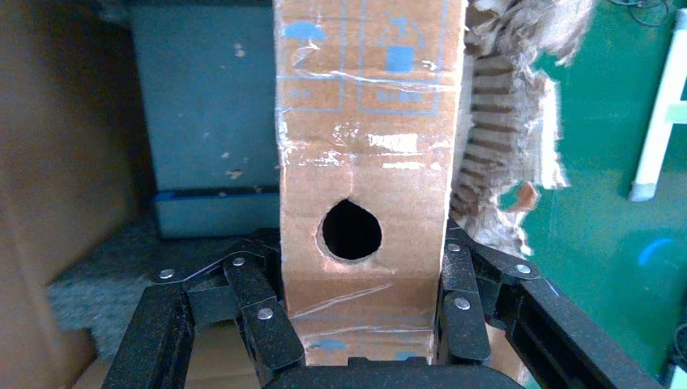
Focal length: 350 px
1. Tell me whether the spot at 93,160 is closer to the camera than the spot at 337,124.
No
2. Calculate the distance from the spot at 343,125 to the spot at 119,311. (in centimeters) Use a full sentence.
The actual distance between the spot at 343,125 and the spot at 119,311 is close to 26.4cm.
3. Which of these two is further from the camera: the spot at 293,301, the spot at 119,311? Use a full sentence.
Of the spot at 293,301 and the spot at 119,311, the more distant from the viewpoint is the spot at 119,311.
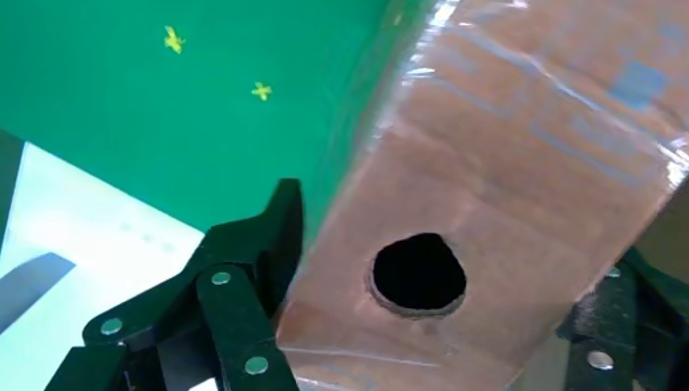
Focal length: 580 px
4. Tell me whether the spot at 132,262 is closer to the camera than the spot at 247,4.
No
5. Calculate the distance from the spot at 132,262 to the spot at 252,174. (in centimeters) Use a full sentence.
The actual distance between the spot at 132,262 and the spot at 252,174 is close to 14.6cm.
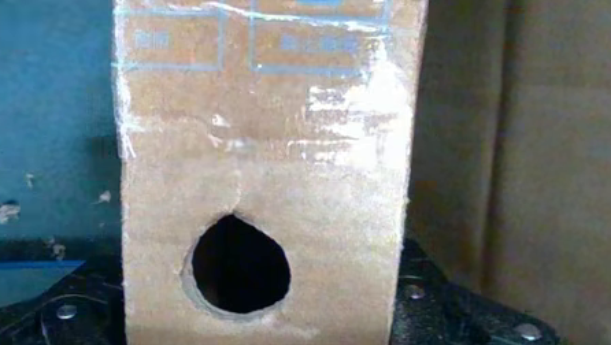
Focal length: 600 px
6. Tell me whether the spot at 43,93 is closer to the camera than the spot at 355,266.
No
7. Calculate the distance from the spot at 43,93 to the spot at 8,132. (in centimeters) Use a full sentence.
The actual distance between the spot at 43,93 and the spot at 8,132 is close to 1.9cm.
